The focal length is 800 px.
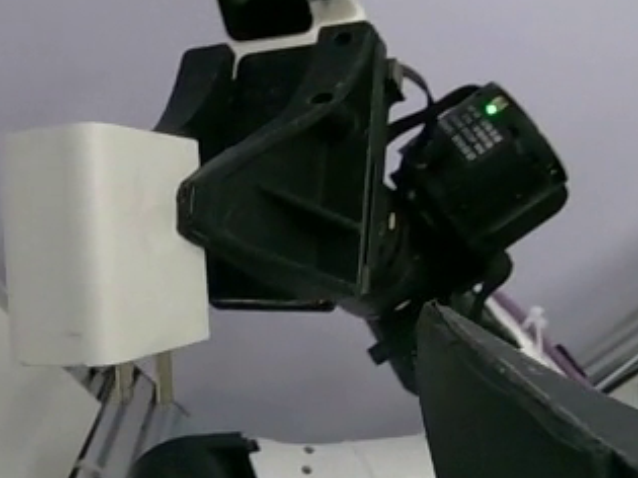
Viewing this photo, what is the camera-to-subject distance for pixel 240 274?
279 millimetres

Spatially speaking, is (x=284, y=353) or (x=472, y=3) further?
(x=284, y=353)

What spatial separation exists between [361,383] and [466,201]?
0.487 m

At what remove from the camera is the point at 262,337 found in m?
0.788

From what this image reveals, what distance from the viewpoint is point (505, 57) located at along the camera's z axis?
2.348ft

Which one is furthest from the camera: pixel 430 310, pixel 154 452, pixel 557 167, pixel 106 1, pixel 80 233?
pixel 106 1

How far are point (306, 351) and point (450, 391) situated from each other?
26.45 inches

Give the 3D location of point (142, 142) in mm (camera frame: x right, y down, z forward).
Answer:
(-43, -24, 191)

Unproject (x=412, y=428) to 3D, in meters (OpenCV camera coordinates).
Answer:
(0.092, 0.192, 0.826)

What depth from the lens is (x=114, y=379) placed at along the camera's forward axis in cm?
74.8

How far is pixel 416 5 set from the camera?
69.5 cm

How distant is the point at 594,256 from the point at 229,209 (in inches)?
24.72

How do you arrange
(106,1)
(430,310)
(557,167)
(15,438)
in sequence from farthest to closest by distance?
(106,1)
(15,438)
(557,167)
(430,310)

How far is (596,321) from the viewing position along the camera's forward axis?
2.641 ft

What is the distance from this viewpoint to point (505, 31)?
0.707 metres

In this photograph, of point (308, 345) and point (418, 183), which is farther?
point (308, 345)

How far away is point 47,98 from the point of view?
27.43 inches

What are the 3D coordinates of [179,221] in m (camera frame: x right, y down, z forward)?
(-0.037, -0.004, 0.204)

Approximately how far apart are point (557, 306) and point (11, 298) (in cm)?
68.6

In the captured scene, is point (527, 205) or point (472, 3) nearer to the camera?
point (527, 205)

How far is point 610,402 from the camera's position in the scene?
0.102 m

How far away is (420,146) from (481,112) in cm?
2.9

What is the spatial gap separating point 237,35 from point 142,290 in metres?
0.177
